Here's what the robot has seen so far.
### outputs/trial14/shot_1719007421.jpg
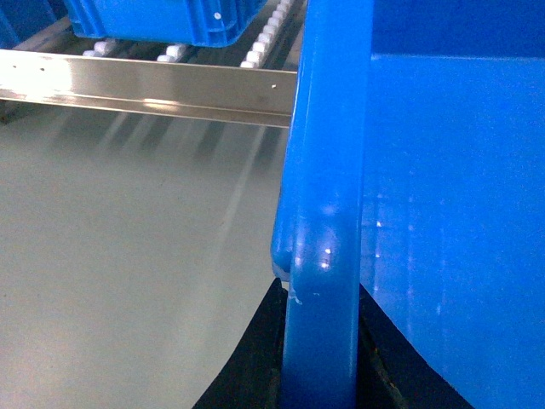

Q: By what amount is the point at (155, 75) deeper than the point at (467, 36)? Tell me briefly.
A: 34.8 cm more distance.
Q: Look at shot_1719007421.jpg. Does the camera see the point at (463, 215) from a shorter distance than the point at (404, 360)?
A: no
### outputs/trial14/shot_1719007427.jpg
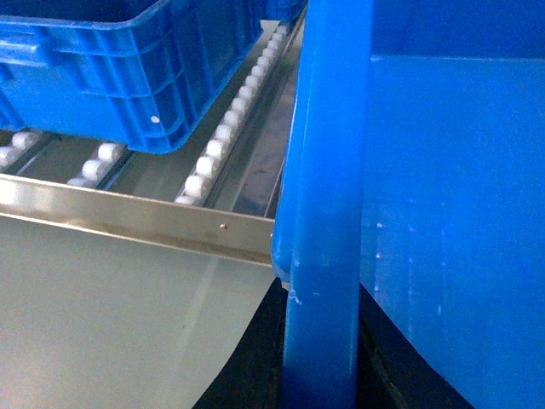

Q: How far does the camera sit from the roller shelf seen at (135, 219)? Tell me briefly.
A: Close to 41.3 cm.
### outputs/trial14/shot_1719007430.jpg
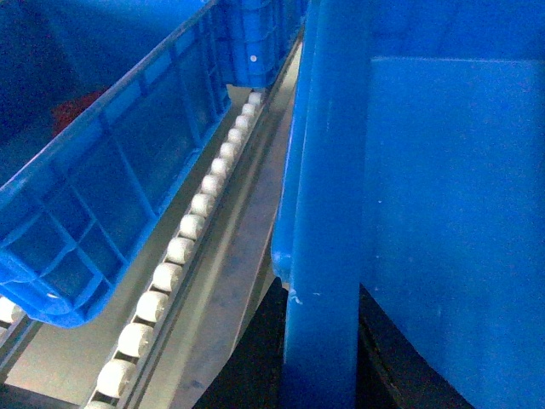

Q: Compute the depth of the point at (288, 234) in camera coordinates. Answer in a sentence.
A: Its depth is about 9.0 cm.
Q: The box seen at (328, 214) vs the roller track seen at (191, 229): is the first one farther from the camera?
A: no
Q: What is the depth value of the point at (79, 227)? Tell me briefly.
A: Somewhere near 29.7 cm.
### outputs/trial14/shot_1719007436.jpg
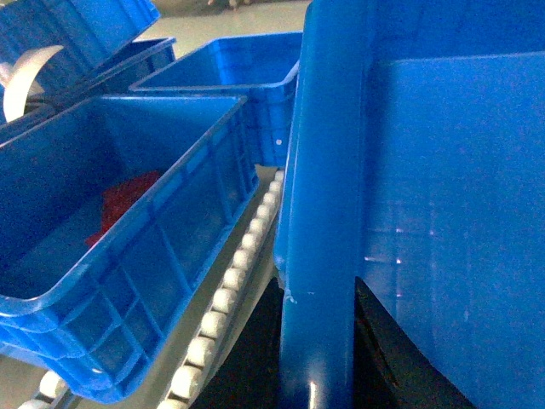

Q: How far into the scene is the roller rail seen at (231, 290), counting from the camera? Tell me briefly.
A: Estimated at 45.4 cm.
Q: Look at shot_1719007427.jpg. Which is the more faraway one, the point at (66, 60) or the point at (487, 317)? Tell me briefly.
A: The point at (66, 60).
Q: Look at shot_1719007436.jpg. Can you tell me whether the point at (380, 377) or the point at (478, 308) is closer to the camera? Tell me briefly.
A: Closer: the point at (380, 377)
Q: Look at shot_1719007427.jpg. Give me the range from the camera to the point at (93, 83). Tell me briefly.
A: About 39.9 cm from the camera.
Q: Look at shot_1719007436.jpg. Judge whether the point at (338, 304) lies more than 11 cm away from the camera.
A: no
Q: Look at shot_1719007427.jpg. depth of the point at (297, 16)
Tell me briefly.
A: 71.2 cm or so.
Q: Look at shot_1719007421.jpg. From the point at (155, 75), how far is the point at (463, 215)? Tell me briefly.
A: About 55.2 cm apart.
